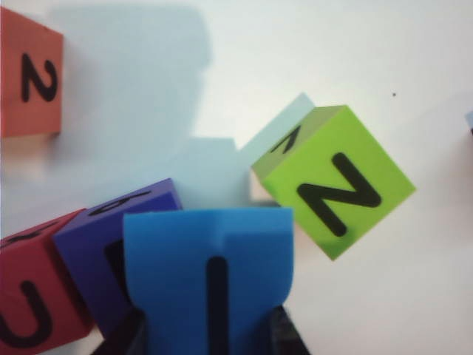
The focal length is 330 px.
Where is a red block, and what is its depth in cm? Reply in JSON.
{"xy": [45, 316], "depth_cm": 15.2}
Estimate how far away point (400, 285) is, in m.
0.216
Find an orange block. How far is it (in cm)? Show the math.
Position in the image: (32, 47)
Endpoints: (31, 20), (31, 133)
Size in the image = 133 - 20 = 113 px
Real size: about 5.0 cm
Distance = focal length * real size / size in the image = 330 * 5.0 / 113 = 14.6 cm
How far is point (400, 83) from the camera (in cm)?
19.0
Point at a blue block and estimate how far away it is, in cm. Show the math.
Position in the image: (209, 273)
Endpoints: (128, 285), (291, 280)
Size in the image = sqrt((291 - 128)^2 + (285 - 280)^2) = 163 px
Real size: about 4.7 cm
Distance = focal length * real size / size in the image = 330 * 4.7 / 163 = 9.5 cm
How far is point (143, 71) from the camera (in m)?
0.181
